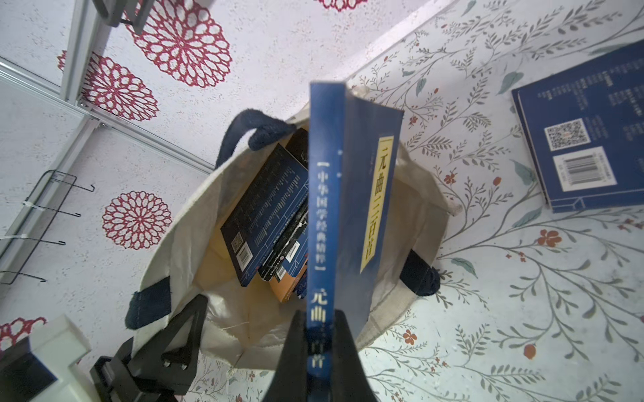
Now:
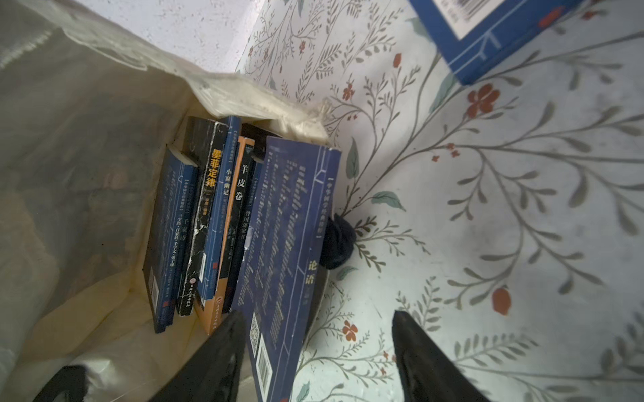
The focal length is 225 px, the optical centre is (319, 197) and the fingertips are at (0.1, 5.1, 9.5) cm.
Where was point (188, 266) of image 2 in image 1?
[283, 247]
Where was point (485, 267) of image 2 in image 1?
[525, 330]
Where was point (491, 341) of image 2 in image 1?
[517, 370]
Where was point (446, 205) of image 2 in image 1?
[508, 287]
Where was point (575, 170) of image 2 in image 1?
[591, 300]
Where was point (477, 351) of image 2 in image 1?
[506, 373]
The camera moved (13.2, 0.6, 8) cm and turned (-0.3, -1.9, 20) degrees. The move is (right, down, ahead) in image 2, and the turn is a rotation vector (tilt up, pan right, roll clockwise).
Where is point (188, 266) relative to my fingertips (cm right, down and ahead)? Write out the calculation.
In image 1: (283, 247)
Lens distortion: small
Without the rotation = (283, 247) rotated by (0.3, 1.9, -20) degrees = (309, 254)
Parallax in x = 309 - 188 = 121 px
Pixels from centre = 309 - 319 = -10 px
Depth = (focal length * move right - pixels from centre * move ahead) / parallax = (225 * 13.2 - (-10) * 8) / 121 = (2970 - (-80)) / 121 = 3050 / 121 = 25.2 cm
Right of the camera ~ -14.7 cm
Down from the camera ~ 7.3 cm
From the fingertips = (right, down, depth) - fingertips = (-14.7, 7.3, 25.2) - (0.1, 5.1, 9.5) = (-14.8, 2.2, 15.7) cm
Between the fingers? no
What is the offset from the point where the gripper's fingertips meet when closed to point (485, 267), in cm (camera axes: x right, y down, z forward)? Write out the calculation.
In image 1: (525, 330)
Lens distortion: small
Without the rotation = (525, 330) rotated by (0.3, 1.9, -20) degrees = (573, 251)
Parallax in x = 573 - 485 = 88 px
Pixels from centre = 573 - 319 = 254 px
Depth = (focal length * move right - pixels from centre * move ahead) / parallax = (225 * 13.2 - 254 * 8) / 88 = (2970 - 2032) / 88 = 938 / 88 = 10.7 cm
Right of the camera = (x - centre x) * depth / focal length = (485 - 319) * 10.7 / 225 = 7.9 cm
Down from the camera = (y - centre y) * depth / focal length = (267 - 197) * 10.7 / 225 = 3.3 cm
From the fingertips = (right, down, depth) - fingertips = (7.9, 3.3, 10.7) - (0.1, 5.1, 9.5) = (7.8, -1.8, 1.2) cm
Between the fingers? no
